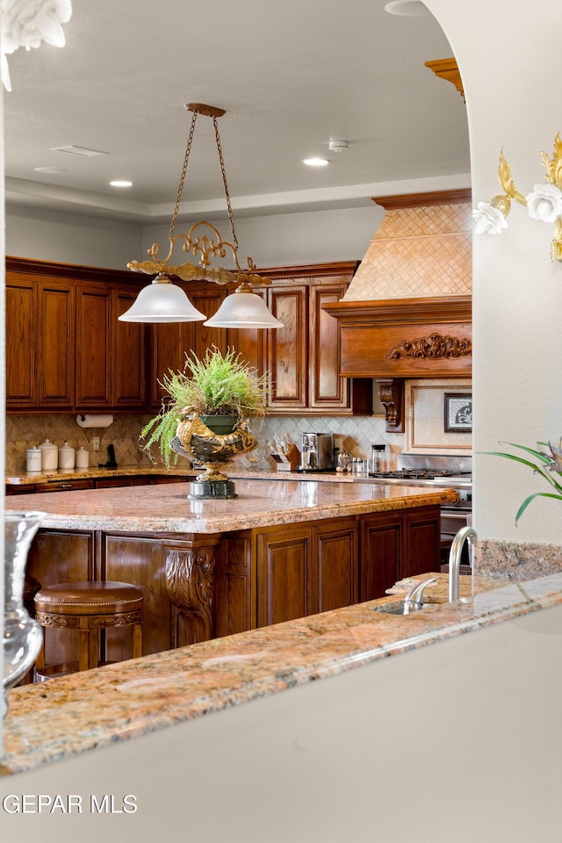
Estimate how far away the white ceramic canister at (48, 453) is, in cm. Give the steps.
Endpoints: (48, 439), (50, 472)
Real size ~ 23.8 cm
Apparent size = sqrt((50 - 48)**2 + (472 - 439)**2) = 33 px
Focal length ~ 1030 px
Distance = focal length * real size / apparent size = 1030 * 23.8 / 33 = 742.8 cm
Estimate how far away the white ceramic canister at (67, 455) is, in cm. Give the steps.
Endpoints: (66, 442), (66, 472)
Real size ~ 21.7 cm
Apparent size = 472 - 442 = 30 px
Distance = focal length * real size / apparent size = 1030 * 21.7 / 30 = 745.0 cm
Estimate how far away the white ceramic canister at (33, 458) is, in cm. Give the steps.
Endpoints: (33, 446), (33, 475)
Real size ~ 20.2 cm
Apparent size = 475 - 446 = 29 px
Distance = focal length * real size / apparent size = 1030 * 20.2 / 29 = 717.4 cm
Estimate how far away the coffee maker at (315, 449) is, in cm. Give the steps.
Endpoints: (317, 432), (317, 471)
Real size ~ 27.2 cm
Apparent size = 471 - 432 = 39 px
Distance = focal length * real size / apparent size = 1030 * 27.2 / 39 = 718.4 cm
